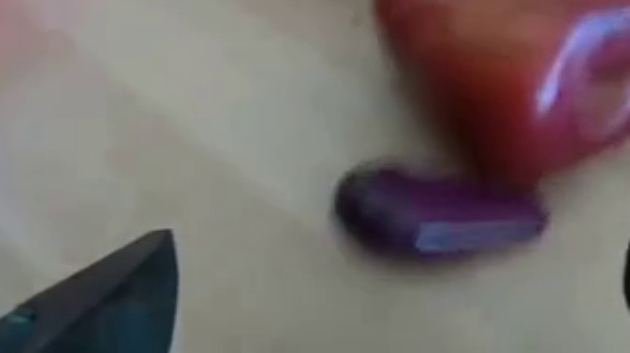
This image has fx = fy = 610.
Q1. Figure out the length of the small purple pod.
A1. 5.6 cm or so.

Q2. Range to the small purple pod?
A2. I'd say 15.6 cm.

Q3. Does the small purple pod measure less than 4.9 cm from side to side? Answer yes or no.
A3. yes

